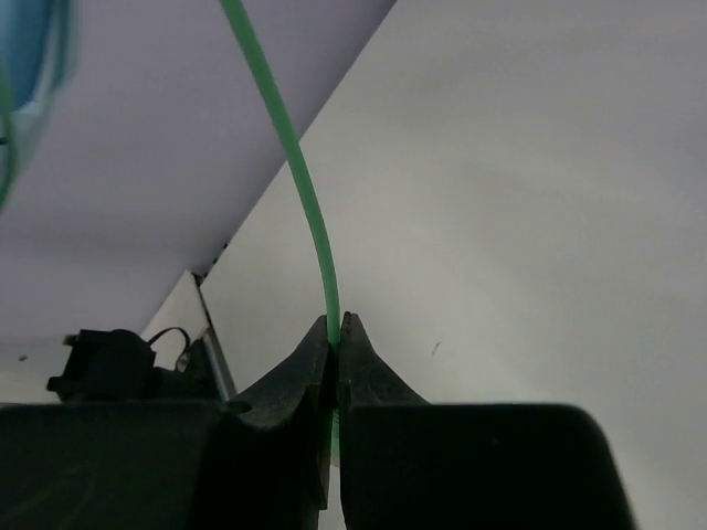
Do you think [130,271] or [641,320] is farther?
[130,271]

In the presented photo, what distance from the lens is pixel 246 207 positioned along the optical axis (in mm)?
727

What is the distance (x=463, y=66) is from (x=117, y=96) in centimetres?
45.5

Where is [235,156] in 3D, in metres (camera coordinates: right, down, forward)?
(-0.188, -0.176, 0.684)

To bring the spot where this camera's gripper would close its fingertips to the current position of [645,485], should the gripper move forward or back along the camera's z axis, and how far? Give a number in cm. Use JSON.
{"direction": "forward", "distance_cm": 4.8}

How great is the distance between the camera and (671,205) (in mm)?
242

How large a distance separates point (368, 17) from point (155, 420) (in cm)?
75.4

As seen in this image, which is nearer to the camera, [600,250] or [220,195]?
[600,250]

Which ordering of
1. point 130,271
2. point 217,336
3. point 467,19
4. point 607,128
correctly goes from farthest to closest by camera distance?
point 130,271 > point 217,336 > point 467,19 > point 607,128

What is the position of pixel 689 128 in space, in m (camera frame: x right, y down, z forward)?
(0.196, -0.082, 0.253)

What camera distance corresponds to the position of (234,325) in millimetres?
533

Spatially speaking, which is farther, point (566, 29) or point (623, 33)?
point (566, 29)

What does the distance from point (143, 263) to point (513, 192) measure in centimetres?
59.4

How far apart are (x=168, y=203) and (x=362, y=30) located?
1.330ft

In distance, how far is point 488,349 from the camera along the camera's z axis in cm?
28.2

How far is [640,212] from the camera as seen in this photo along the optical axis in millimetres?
252

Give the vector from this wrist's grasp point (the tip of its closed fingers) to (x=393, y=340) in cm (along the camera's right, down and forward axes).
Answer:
(3.5, 3.7, 19.4)

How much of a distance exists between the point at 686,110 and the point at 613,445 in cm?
20.1

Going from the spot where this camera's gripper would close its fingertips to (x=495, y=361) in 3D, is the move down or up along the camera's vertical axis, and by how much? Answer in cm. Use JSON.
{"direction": "down", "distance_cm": 4.0}

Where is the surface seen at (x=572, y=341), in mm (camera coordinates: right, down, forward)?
(124, 42, 247)

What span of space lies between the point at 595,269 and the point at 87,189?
2.127ft

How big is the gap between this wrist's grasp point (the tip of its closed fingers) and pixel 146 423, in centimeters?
11.7

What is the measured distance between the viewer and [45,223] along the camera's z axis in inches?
24.24

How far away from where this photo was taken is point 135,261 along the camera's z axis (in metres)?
0.692

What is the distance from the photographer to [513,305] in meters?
0.284

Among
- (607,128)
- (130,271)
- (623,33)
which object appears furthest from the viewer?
(130,271)

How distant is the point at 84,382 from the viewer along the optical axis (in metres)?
0.400
